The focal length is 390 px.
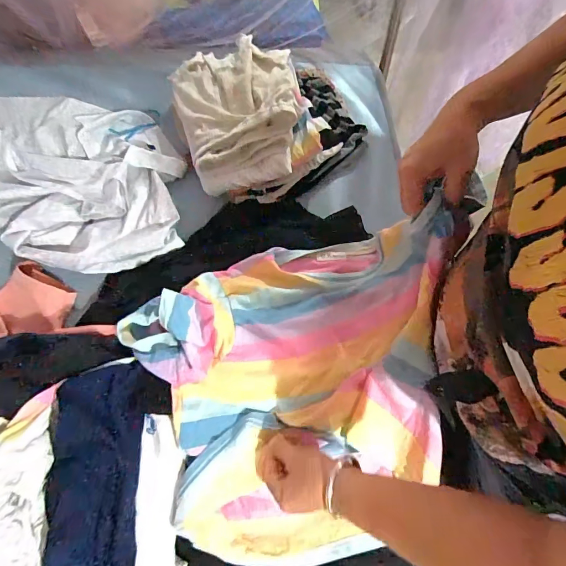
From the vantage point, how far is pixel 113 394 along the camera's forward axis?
53.9 cm

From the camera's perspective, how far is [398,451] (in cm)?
53.5

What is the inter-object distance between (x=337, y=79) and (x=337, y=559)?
33.44 inches

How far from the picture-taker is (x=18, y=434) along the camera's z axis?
1.634 feet

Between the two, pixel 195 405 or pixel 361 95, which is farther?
pixel 361 95

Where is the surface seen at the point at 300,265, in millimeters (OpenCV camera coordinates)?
(31, -32, 633)

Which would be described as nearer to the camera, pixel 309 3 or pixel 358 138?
pixel 358 138

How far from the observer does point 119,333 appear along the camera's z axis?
0.59 m

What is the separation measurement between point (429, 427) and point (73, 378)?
1.510ft

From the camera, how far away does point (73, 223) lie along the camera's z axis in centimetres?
69.1

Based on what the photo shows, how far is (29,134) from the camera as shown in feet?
2.48

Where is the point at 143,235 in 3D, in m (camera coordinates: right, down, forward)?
(-0.230, -0.083, 0.660)

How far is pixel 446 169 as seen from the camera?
37.1cm

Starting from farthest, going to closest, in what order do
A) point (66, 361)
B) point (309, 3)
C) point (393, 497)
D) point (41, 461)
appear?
point (309, 3), point (66, 361), point (41, 461), point (393, 497)

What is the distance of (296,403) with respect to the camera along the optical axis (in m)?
0.53

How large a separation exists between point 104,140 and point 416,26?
2.468 feet

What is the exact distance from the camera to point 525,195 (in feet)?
0.64

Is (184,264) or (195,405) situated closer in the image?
(195,405)

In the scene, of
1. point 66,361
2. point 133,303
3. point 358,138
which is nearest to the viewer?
point 66,361

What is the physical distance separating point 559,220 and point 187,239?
613mm

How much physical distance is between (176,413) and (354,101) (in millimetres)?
665

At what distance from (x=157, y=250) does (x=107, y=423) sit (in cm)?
27.2

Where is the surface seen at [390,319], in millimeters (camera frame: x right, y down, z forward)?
(153, 49, 543)
